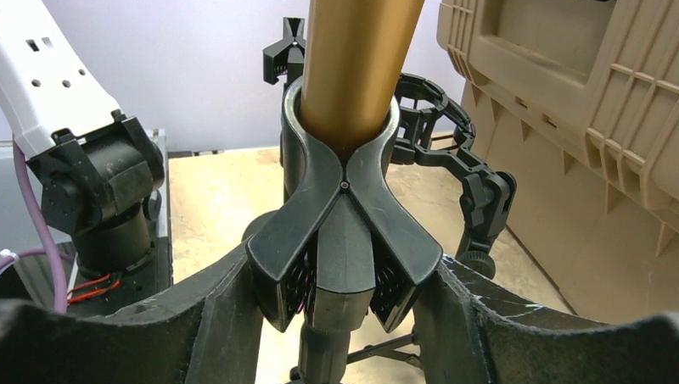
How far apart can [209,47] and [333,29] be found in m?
0.543

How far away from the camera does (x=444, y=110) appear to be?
0.786 ft

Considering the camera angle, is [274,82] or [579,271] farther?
[579,271]

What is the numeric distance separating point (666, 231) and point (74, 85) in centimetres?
45.6

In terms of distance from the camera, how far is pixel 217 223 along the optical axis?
45.0 centimetres

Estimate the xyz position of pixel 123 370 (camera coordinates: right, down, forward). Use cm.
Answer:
(-3.0, 2.5, 5.1)

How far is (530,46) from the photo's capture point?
1.162 ft

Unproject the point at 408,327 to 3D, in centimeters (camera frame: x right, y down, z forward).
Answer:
(6.6, 12.9, 34.8)

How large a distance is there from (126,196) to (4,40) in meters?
0.128

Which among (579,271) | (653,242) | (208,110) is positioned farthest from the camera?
(208,110)

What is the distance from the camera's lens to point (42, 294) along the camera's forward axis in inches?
13.65

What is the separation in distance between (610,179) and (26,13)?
439 mm

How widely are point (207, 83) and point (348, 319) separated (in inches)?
23.01

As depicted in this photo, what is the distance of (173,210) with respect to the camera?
46.5 centimetres

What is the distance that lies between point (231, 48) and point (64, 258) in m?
0.385

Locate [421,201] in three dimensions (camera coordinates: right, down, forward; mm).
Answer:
(118, 14, 531)

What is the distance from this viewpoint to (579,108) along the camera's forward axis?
0.277 metres

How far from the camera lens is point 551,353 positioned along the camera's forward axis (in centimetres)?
4.7

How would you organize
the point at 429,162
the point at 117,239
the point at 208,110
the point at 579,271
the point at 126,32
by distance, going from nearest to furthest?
the point at 429,162, the point at 117,239, the point at 579,271, the point at 126,32, the point at 208,110

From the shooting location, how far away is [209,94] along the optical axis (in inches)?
24.01

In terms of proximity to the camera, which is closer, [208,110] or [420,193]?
[420,193]

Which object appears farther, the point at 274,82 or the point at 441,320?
the point at 274,82

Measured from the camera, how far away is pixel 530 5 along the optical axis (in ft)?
1.142
